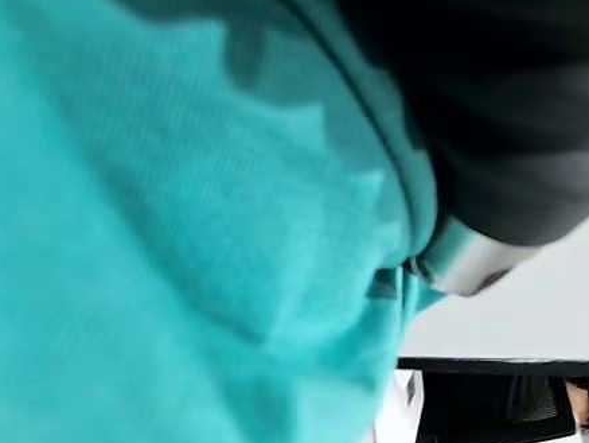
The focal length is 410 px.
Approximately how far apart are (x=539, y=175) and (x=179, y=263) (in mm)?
78

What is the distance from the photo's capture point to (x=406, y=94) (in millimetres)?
88

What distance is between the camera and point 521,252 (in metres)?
0.114

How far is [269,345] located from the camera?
0.084 metres

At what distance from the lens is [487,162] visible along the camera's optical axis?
9.0cm

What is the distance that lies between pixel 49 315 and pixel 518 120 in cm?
9.0

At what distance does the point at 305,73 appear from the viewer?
2.88 inches

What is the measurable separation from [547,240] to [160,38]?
106 millimetres

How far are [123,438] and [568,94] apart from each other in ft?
0.324

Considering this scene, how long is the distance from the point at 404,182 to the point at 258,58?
1.68 inches

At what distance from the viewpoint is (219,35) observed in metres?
0.066

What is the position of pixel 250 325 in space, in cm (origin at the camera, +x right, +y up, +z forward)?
(-0.8, -2.0, 8.1)

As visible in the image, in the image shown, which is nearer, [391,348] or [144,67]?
[144,67]

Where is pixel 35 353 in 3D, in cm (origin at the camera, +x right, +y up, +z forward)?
(-3.9, -2.0, 6.5)

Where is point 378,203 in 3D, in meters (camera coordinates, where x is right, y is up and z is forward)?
(0.018, 0.004, 0.087)

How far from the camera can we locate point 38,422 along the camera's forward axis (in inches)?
2.60

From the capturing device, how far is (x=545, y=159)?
0.085 metres

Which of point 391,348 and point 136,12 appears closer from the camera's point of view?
point 136,12

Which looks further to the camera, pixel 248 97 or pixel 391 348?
pixel 391 348

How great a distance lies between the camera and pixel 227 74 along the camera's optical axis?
67 mm
